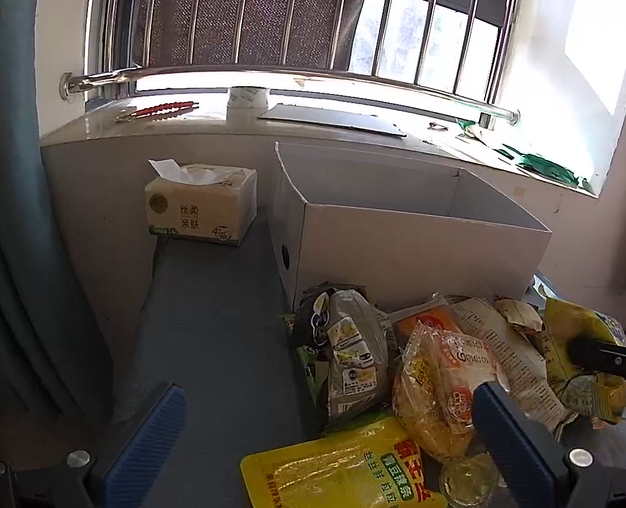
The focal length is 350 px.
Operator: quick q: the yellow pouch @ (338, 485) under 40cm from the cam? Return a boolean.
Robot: true
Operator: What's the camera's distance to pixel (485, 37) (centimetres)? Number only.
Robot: 84
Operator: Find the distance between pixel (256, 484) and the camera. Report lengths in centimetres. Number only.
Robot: 17
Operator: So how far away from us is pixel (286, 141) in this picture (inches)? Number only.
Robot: 20
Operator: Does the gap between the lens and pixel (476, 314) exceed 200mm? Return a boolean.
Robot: true
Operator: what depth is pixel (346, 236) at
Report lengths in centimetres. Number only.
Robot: 30
